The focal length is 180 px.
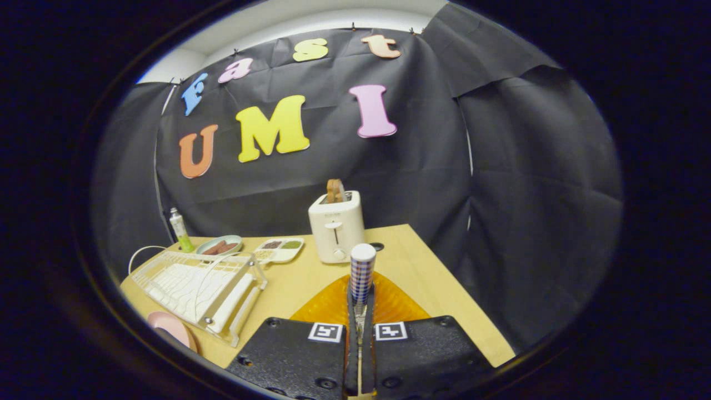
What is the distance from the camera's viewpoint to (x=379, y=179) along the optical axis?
0.752 metres

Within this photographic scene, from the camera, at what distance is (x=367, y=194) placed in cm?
76.3

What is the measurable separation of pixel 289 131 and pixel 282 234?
1.746ft

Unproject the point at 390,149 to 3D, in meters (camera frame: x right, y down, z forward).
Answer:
(0.126, -0.268, 0.727)

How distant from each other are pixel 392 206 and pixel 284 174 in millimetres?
499

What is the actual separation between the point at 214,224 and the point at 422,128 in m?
1.175

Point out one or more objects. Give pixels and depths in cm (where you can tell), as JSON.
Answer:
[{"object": "spoon", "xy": [362, 270]}, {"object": "divided white tray", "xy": [279, 248], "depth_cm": 52.7}, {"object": "white toaster", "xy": [336, 226], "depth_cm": 39.6}, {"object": "pink plate", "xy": [170, 327]}, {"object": "small tube", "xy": [180, 230]}, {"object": "orange ribbed basket", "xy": [391, 304]}]

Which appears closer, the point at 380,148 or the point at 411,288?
the point at 411,288

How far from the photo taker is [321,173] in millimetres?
724

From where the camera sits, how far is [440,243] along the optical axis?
0.832 meters

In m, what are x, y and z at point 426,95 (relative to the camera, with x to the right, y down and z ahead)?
(0.313, -0.597, 0.654)

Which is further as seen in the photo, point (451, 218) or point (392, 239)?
point (451, 218)

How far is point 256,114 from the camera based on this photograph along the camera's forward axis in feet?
2.050

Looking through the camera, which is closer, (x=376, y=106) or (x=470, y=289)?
(x=376, y=106)

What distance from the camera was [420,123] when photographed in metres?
0.700

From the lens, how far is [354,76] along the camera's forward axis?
631 mm

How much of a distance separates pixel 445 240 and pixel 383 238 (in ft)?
1.456

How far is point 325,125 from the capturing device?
2.239ft
